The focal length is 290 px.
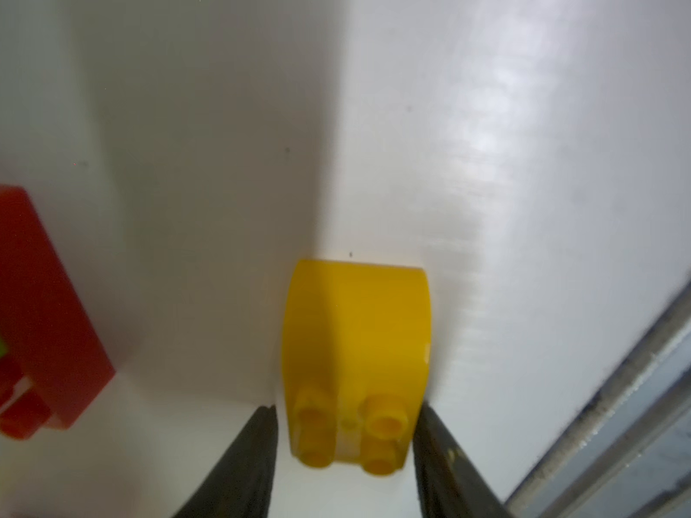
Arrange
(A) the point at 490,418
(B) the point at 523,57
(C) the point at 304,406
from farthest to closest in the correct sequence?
1. (A) the point at 490,418
2. (C) the point at 304,406
3. (B) the point at 523,57

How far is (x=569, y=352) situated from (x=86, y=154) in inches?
4.84

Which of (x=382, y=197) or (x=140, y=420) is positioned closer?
(x=382, y=197)

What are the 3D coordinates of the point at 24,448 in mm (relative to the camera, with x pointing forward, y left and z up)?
(130, 145, -80)

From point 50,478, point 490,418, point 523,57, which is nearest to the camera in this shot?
point 523,57

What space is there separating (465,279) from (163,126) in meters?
0.071

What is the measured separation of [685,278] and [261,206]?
9.5cm

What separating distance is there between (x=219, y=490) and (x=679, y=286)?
0.110 metres

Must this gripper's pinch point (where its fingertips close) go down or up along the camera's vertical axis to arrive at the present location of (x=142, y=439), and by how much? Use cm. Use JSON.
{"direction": "down", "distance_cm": 1.8}

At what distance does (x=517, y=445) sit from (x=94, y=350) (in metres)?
0.140

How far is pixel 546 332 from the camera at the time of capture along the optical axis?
7.4 centimetres

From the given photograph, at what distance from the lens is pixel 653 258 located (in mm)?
62

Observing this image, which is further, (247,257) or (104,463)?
(104,463)

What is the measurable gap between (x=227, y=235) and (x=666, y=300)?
103 mm

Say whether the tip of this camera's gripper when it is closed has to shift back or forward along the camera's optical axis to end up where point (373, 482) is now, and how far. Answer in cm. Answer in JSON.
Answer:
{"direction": "forward", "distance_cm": 2.5}

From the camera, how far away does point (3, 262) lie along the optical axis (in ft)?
0.211

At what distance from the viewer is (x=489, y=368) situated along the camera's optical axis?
82 mm

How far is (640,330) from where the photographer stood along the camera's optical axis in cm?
7.2

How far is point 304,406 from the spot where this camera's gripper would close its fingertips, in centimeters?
3.4

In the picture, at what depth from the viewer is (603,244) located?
61 millimetres

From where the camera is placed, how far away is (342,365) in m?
0.064

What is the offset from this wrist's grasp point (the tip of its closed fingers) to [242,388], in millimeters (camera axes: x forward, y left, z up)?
(0, 35, 10)

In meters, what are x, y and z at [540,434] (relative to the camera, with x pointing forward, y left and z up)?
(0.095, -0.064, -0.054)

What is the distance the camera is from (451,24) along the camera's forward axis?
45 millimetres

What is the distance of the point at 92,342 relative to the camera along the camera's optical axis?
8.7 centimetres

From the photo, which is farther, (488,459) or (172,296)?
(488,459)

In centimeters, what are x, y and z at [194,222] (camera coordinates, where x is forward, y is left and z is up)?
(6.6, 3.4, 0.8)
